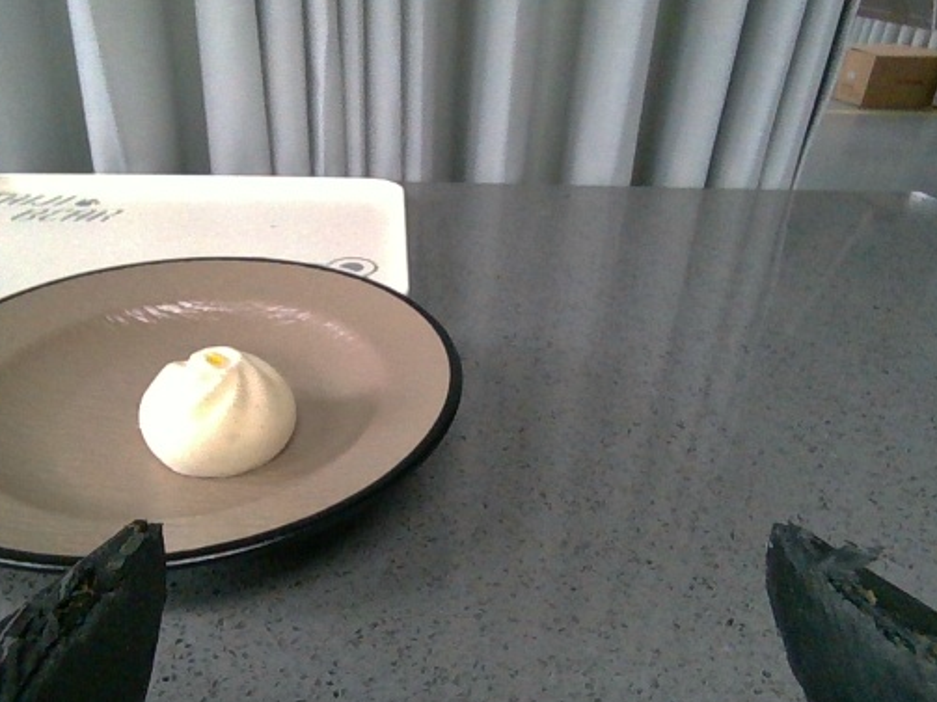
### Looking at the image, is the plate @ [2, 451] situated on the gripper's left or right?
Left

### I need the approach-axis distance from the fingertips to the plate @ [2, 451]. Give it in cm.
15.4 cm

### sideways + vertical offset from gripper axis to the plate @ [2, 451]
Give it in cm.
Left: 15.6 cm and down: 9.6 cm

